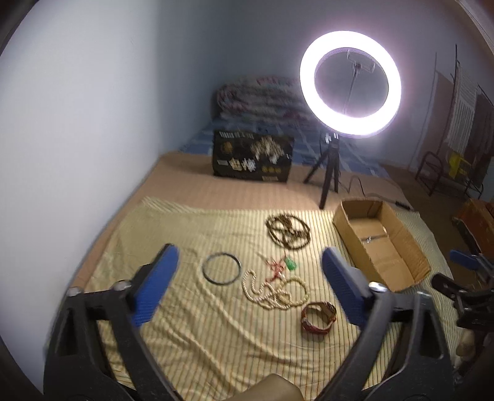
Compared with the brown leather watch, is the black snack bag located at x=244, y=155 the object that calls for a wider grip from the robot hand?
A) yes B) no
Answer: A) yes
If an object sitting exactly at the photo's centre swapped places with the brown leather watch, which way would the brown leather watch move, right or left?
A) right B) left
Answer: B) left
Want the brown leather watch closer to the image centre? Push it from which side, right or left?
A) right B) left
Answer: A) right
